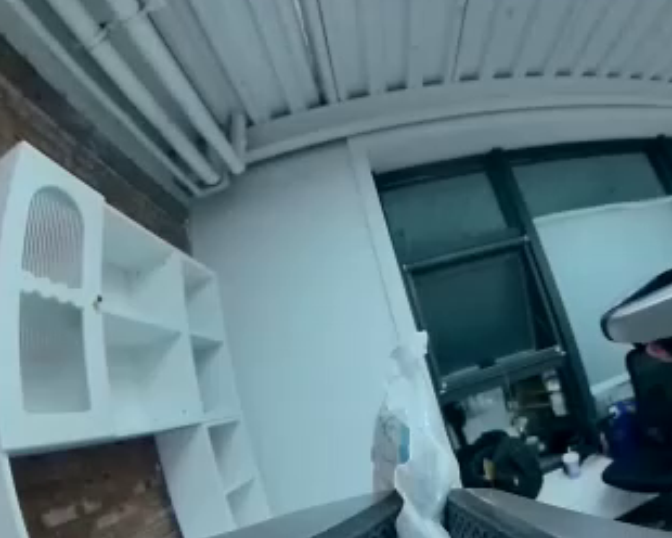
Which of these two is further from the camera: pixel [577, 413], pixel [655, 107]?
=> pixel [655, 107]
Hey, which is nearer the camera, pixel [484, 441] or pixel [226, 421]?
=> pixel [226, 421]
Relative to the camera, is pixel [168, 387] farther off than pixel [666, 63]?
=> no
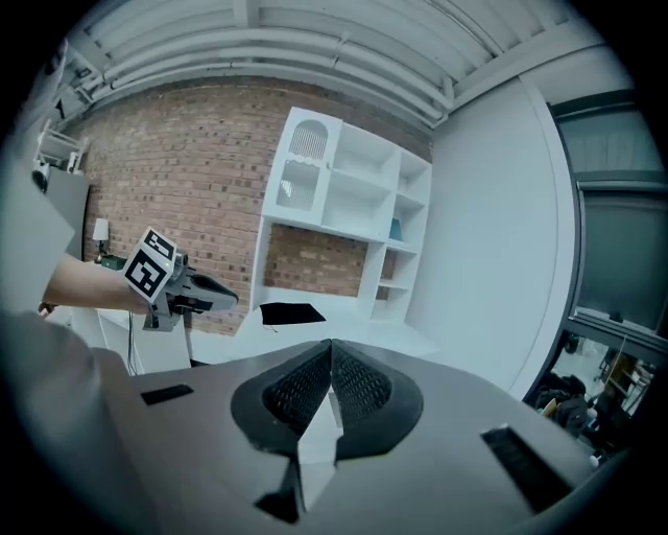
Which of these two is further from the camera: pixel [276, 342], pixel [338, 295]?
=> pixel [338, 295]
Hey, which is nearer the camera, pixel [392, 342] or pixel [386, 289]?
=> pixel [392, 342]
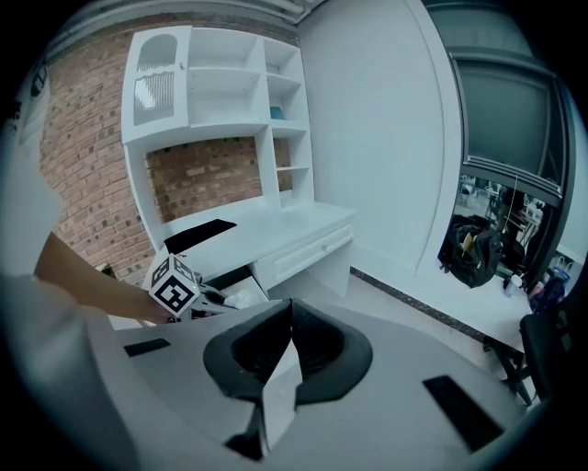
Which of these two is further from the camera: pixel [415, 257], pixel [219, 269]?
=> pixel [415, 257]
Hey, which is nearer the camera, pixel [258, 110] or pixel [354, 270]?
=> pixel [258, 110]
